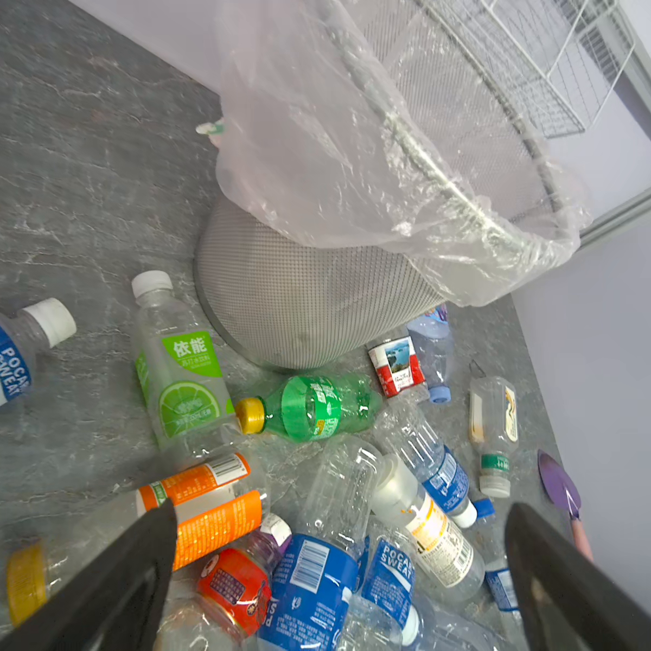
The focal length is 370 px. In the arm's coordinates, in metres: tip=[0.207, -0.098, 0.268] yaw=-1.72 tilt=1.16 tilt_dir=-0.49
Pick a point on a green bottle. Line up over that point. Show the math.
Green bottle: pixel (319, 405)
Going straight down, the gripper lands at: (117, 560)
Error right in the picture ≈ 0.134 m
Error up in the picture ≈ 0.121 m
Picture right, in the arm's axes = (cos(yaw), sin(yaw)) = (cos(-1.72), sin(-1.72)) = (-0.149, -0.989)
Picture up, in the arm's axes = (-sin(yaw), cos(yaw)) = (0.989, -0.149)
Move = error right × picture right + error up × picture up = 0.134 × (-0.149, -0.989) + 0.121 × (0.989, -0.149) = (0.100, -0.151) m
Goal = tip + move = (0.207, -0.098) + (0.100, -0.151) = (0.307, -0.249) m
Length of the move = √(0.100² + (-0.151)²) = 0.181 m
Lined up before the move (within 0.02 m)? 0.181 ≥ 0.02, so no
